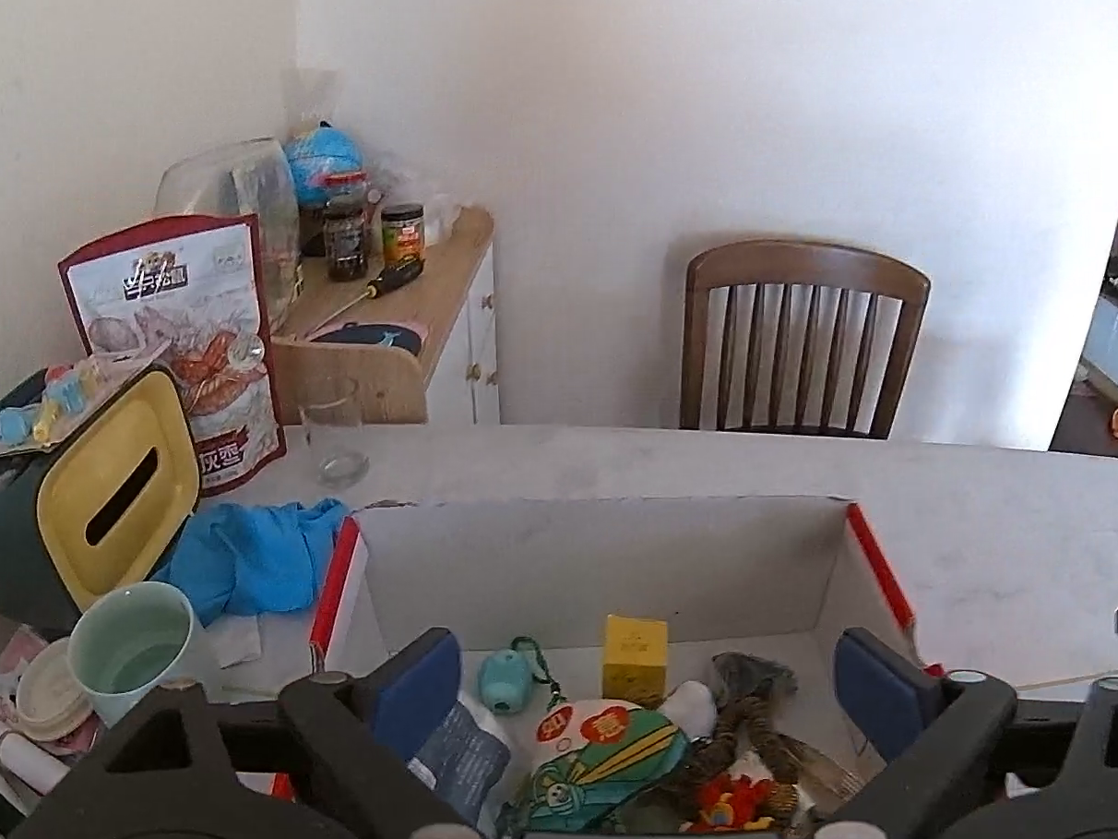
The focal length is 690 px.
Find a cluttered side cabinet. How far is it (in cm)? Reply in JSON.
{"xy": [435, 320], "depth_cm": 76.1}
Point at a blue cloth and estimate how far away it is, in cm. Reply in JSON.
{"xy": [255, 551], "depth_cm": 40.0}
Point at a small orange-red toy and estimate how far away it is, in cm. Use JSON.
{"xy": [731, 809], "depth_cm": 27.1}
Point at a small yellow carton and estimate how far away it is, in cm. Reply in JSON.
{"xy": [634, 654], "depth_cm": 32.4}
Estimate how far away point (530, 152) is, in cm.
105.7
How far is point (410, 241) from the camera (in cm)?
89.8
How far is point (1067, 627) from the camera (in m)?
0.445
